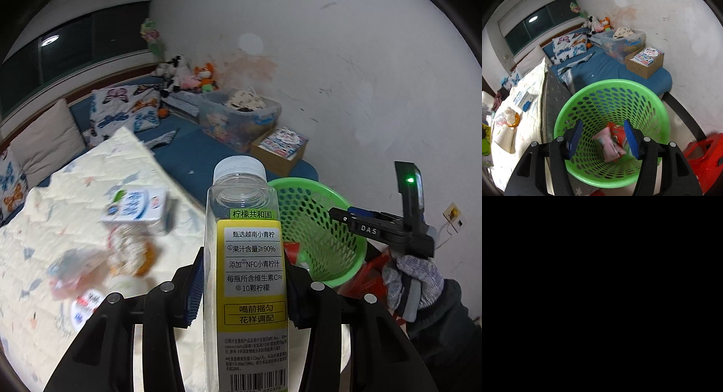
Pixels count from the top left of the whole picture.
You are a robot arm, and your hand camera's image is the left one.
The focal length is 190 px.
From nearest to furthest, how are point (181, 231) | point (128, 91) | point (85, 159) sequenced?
point (181, 231), point (85, 159), point (128, 91)

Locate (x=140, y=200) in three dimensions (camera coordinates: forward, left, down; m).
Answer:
(0.251, 0.152, -0.008)

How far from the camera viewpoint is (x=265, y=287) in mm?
84

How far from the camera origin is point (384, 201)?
74.4 cm

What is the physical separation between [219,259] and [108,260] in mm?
191

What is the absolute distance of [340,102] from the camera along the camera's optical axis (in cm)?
68.0

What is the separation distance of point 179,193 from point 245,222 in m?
0.26

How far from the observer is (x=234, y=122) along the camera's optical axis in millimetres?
853

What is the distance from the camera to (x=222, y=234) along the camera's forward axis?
0.312ft

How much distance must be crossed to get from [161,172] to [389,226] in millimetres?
399

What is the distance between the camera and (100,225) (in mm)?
260

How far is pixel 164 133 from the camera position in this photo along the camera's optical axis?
3.586ft

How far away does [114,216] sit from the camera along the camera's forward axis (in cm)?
22.6

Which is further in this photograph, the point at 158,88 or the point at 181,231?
the point at 158,88

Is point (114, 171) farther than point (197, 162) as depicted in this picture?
No

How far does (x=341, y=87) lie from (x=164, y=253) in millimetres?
916

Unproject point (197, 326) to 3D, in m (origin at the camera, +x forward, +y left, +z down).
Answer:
(0.185, 0.051, 0.145)

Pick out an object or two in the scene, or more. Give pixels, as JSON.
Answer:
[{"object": "quilted bedspread", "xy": [75, 211]}]
